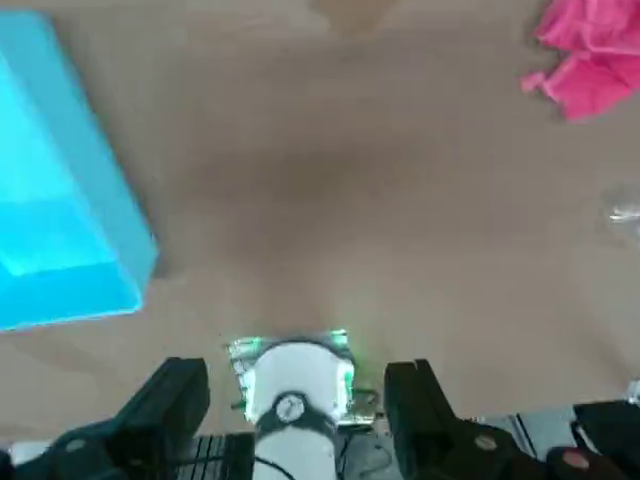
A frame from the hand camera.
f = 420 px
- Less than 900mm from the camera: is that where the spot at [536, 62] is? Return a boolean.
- true
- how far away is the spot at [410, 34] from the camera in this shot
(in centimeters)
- It's roughly 41.9cm from the lens.
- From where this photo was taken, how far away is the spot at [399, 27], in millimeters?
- The camera is 415mm from the spot at [399, 27].
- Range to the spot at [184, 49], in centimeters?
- Estimated at 42.5cm.
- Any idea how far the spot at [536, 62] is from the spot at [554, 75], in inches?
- The distance is about 0.9in.
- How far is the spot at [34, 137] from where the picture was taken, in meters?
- Around 0.476m.
